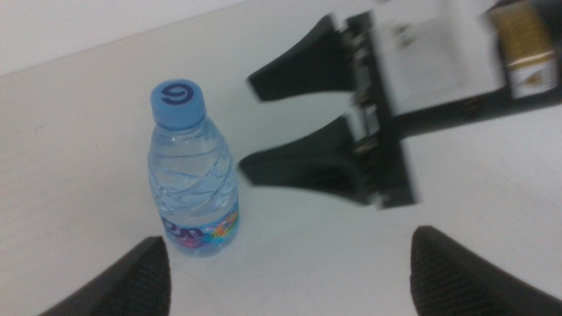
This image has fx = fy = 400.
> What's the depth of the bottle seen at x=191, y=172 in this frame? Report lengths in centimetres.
26.9
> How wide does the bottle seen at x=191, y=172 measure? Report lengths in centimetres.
6.0
